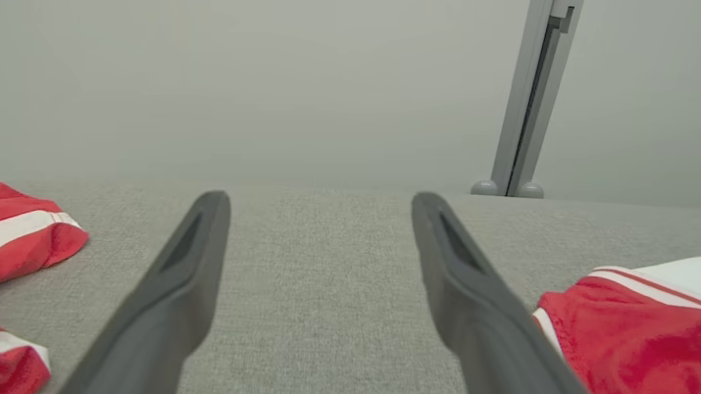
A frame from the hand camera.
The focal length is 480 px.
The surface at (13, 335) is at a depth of 253mm.
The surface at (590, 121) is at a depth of 691mm.
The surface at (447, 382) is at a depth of 243mm.
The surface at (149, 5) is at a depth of 616mm.
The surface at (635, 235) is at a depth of 389mm.
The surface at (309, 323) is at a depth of 273mm.
